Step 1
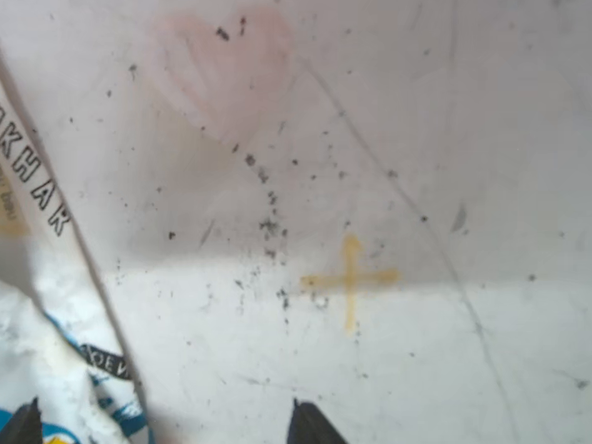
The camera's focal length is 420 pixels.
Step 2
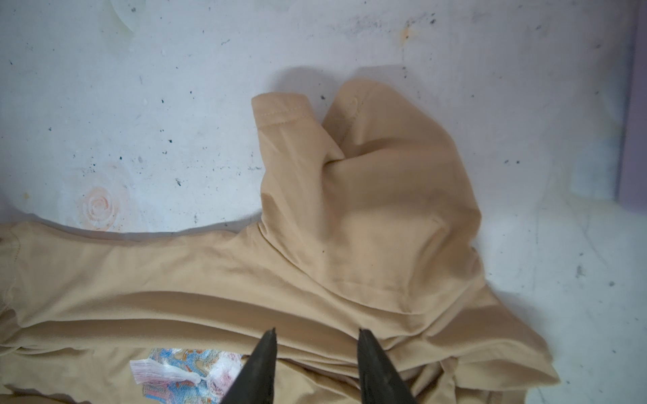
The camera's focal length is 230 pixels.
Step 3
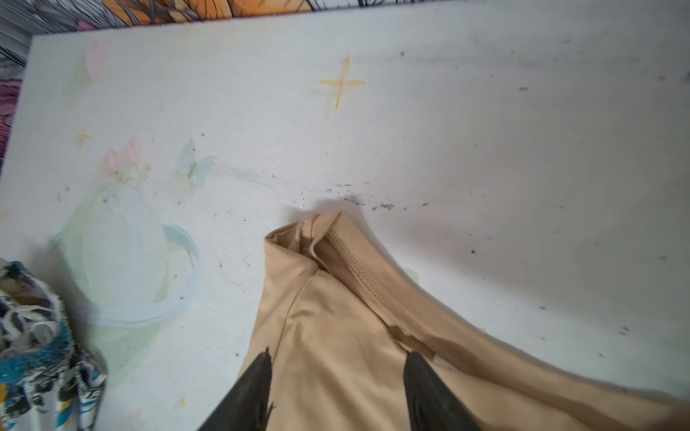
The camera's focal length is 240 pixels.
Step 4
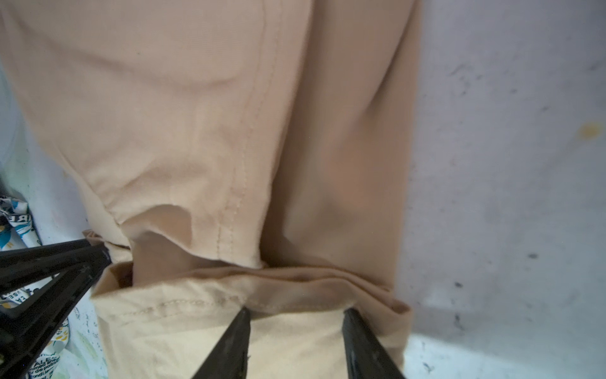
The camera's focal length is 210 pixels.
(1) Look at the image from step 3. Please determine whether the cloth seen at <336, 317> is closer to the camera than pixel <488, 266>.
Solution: No
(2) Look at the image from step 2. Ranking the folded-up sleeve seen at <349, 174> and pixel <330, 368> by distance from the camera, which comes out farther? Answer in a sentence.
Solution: My answer is pixel <330, 368>.
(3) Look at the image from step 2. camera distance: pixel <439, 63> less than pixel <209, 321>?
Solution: Yes
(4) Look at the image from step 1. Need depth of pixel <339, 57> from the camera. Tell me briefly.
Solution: Estimated at 111mm.
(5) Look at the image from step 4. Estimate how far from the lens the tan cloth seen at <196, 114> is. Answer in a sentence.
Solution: That's 90mm.
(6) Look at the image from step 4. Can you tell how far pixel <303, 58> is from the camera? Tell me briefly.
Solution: About 72mm.
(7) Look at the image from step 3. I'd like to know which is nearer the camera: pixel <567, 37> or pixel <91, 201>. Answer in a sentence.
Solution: Pixel <567, 37> is the nearer one.
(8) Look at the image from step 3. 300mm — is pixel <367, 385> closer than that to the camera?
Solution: Yes
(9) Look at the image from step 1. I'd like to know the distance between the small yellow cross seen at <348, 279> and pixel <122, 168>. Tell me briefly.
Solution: Just about 70mm.
